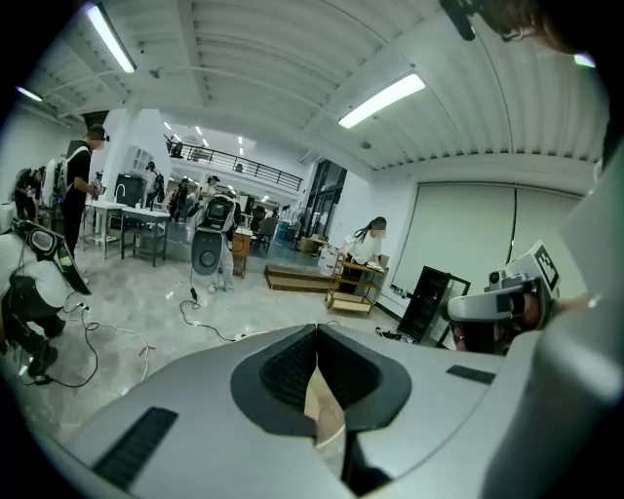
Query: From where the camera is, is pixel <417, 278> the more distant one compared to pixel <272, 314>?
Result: Yes.
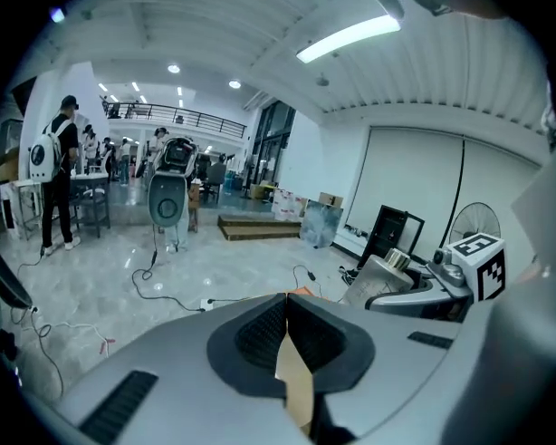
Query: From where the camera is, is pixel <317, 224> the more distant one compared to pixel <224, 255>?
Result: Yes.
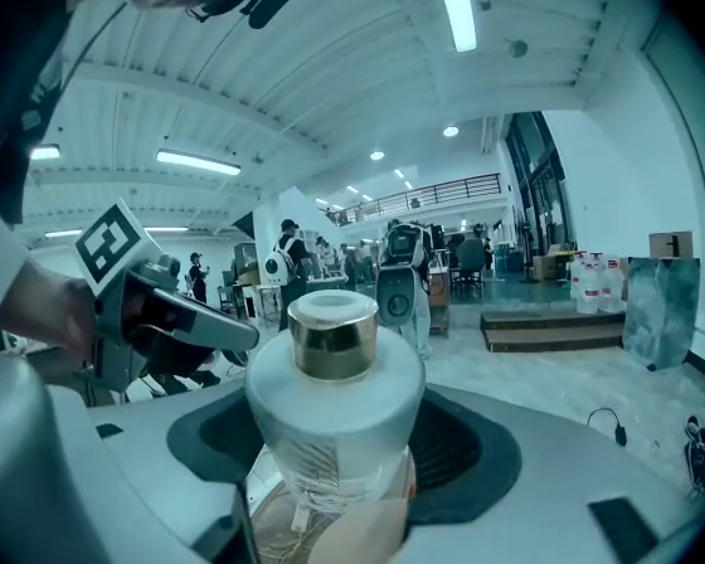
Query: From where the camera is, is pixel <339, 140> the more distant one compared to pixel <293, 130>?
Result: Yes.
